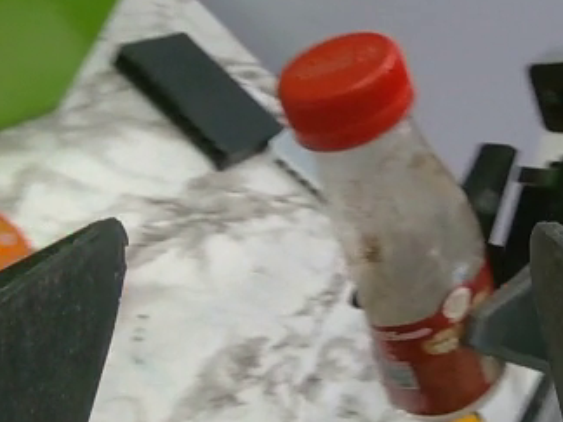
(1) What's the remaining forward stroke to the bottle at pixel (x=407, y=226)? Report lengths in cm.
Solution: Close to 4.2cm.
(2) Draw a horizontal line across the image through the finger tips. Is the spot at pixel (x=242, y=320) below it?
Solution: Yes.
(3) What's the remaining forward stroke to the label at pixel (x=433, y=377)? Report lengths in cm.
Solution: Close to 1.3cm.
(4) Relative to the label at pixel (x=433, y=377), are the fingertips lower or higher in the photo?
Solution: In the photo, the fingertips appear higher than the label at pixel (x=433, y=377).
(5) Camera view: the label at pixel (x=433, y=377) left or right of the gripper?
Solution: Going by the photo, right.
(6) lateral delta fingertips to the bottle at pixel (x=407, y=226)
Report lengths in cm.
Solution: Approximately 2.3cm right.
